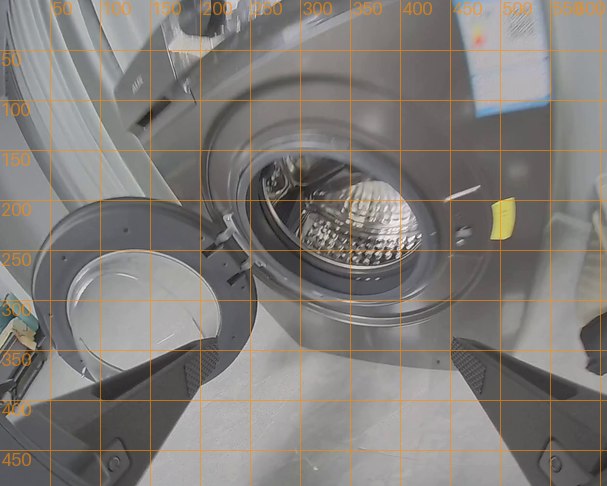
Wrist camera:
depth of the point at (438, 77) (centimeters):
16.7
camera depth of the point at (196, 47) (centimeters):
23.1
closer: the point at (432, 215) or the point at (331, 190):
point at (432, 215)
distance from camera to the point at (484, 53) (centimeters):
13.5
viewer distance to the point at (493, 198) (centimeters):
21.9
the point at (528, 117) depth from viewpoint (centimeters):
15.1
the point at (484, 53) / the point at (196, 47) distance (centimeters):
30.0
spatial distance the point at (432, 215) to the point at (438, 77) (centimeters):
15.7
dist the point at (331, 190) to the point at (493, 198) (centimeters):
49.9
